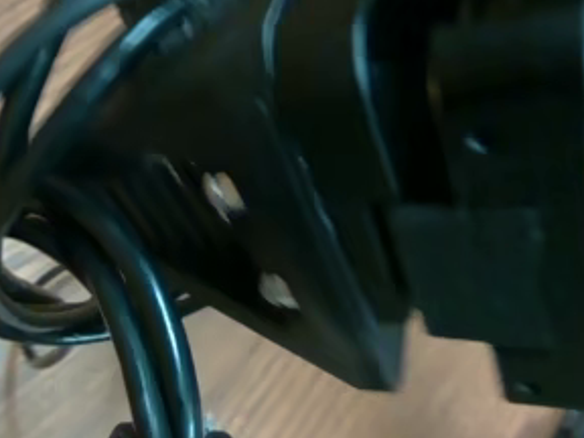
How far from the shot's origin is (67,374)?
13.88 inches

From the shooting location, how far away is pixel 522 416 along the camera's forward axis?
1.631ft

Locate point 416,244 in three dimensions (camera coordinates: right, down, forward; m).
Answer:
(0.015, 0.003, 0.088)

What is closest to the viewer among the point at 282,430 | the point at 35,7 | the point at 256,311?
the point at 256,311

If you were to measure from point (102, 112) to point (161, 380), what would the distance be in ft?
0.131

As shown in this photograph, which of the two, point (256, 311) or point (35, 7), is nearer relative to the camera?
point (256, 311)

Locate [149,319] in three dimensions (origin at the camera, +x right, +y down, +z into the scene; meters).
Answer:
(-0.019, 0.014, 0.087)

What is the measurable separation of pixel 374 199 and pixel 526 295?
2.2 cm

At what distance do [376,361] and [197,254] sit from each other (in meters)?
0.032

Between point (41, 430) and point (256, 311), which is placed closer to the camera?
point (256, 311)

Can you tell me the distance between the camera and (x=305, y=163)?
82mm

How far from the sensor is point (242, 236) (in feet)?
0.330

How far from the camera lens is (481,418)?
479 mm

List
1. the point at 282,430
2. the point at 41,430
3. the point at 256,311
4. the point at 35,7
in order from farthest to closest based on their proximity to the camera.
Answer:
1. the point at 35,7
2. the point at 282,430
3. the point at 41,430
4. the point at 256,311

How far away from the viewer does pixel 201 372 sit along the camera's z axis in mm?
392

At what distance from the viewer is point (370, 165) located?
80 mm

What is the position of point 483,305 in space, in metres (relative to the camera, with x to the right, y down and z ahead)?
(0.024, 0.011, 0.090)

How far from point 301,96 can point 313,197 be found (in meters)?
0.014

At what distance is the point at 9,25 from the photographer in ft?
1.367

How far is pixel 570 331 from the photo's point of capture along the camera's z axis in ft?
0.280

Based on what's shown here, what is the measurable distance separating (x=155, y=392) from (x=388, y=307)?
35mm

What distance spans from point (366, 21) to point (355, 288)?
0.037 m
